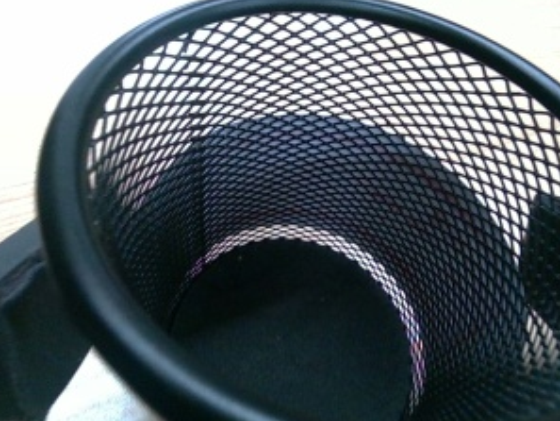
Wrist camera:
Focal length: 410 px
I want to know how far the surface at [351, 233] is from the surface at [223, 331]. I get 5.6 centimetres.
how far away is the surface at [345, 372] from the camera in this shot I'd say 12.6 centimetres.
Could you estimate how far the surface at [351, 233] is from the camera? It's roughly 14.8 centimetres from the lens.
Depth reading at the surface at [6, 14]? The surface at [6, 14] sits about 23.5 centimetres away.
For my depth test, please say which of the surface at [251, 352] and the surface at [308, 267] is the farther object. Probably the surface at [308, 267].
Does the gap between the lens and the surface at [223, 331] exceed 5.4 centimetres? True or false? true
